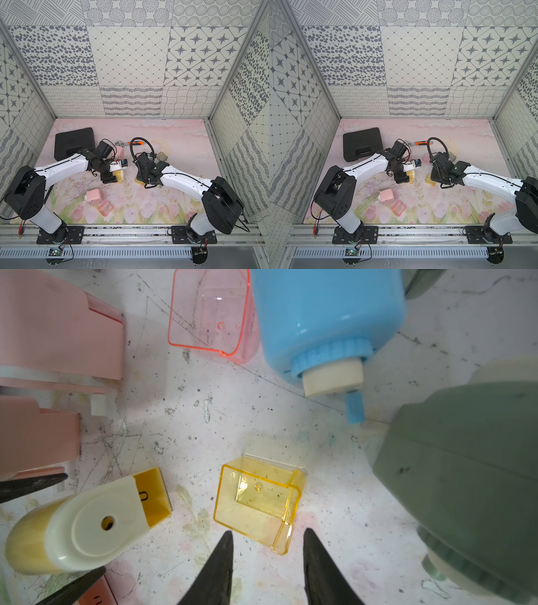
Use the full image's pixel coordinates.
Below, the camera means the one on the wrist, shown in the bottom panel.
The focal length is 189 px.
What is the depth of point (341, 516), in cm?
14.8
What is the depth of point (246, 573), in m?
0.17
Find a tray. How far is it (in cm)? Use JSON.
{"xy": [256, 504], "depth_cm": 16.6}
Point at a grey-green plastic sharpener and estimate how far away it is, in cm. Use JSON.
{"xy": [466, 473], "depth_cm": 6.4}
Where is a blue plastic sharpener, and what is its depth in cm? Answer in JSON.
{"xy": [326, 318], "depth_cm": 6.2}
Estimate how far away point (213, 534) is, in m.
0.18
